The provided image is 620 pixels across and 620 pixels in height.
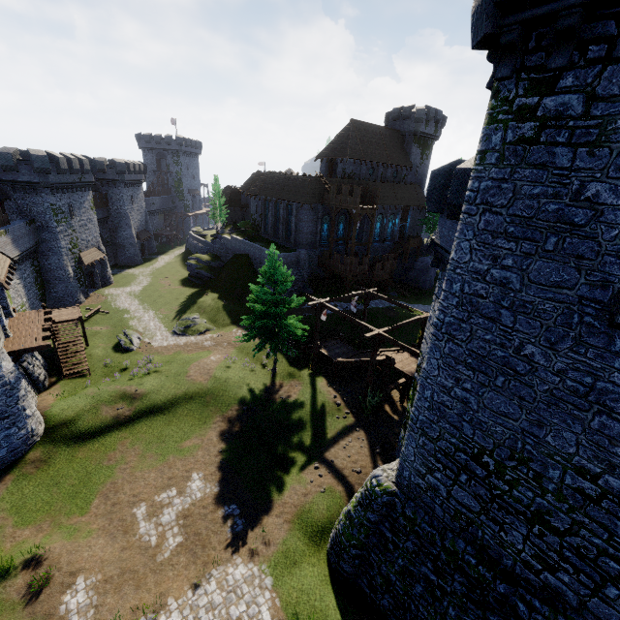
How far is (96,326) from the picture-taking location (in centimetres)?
3409

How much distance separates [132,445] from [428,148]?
59914mm

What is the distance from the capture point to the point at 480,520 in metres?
9.36

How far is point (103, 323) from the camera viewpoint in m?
35.1

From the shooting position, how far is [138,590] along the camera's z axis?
1277cm

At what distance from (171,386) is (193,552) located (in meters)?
12.8

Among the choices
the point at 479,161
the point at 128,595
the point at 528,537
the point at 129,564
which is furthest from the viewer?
the point at 129,564

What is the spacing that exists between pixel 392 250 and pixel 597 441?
48.0 meters

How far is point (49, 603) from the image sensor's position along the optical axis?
12.0 metres

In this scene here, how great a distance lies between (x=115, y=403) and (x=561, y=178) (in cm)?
2637

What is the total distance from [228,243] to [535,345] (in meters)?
47.0

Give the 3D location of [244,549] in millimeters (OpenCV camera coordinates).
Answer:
(-3017, 11064, 14305)

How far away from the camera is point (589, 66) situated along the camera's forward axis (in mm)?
5793

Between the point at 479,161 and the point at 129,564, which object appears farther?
the point at 129,564

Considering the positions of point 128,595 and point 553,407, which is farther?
point 128,595

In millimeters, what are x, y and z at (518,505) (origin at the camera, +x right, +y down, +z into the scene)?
(5624, 5259, 8352)

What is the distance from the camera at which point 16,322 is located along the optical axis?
20922 millimetres

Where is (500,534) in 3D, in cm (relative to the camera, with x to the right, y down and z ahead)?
(548, 645, 892)

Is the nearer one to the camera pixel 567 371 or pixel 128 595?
pixel 567 371

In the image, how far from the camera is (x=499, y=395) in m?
8.22

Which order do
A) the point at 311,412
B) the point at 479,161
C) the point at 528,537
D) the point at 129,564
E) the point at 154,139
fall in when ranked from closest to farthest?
the point at 479,161 → the point at 528,537 → the point at 129,564 → the point at 311,412 → the point at 154,139

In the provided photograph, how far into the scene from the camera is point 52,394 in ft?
70.9

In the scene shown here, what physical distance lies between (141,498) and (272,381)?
12.1m
